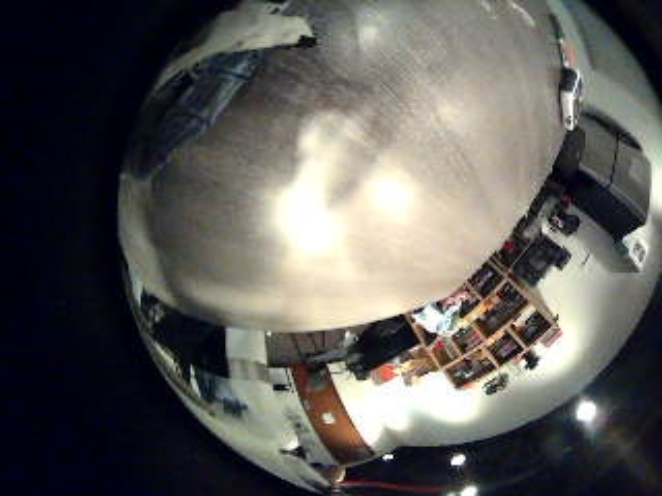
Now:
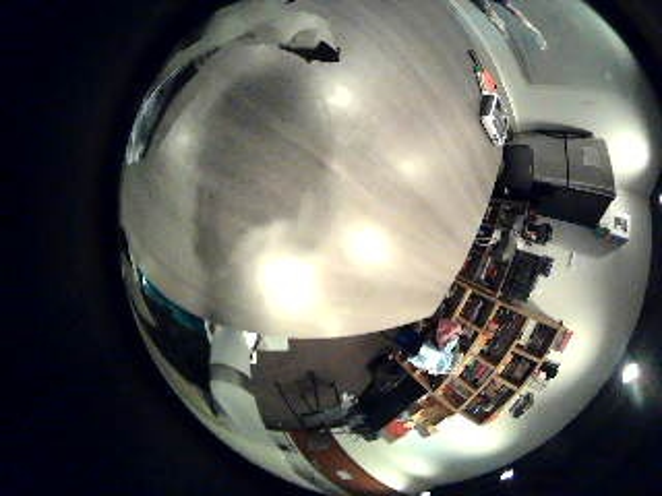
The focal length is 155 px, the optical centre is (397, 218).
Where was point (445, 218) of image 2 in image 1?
[499, 209]
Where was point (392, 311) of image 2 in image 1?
[413, 299]
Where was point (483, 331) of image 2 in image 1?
[484, 301]
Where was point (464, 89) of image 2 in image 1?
[548, 53]
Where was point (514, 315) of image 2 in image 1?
[517, 295]
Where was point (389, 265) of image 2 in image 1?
[424, 264]
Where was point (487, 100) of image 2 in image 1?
[569, 75]
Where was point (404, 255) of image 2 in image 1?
[443, 252]
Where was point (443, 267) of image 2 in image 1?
[476, 257]
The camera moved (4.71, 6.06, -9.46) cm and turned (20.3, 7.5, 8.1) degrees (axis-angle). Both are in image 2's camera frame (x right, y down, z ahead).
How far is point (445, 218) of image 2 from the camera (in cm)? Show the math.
In image 1: (499, 209)
Lens distortion: too large to triangulate
Depth ≈ 40.0 cm
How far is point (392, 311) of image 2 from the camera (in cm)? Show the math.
In image 1: (413, 299)
Lens distortion: too large to triangulate
Depth ≈ 34.9 cm
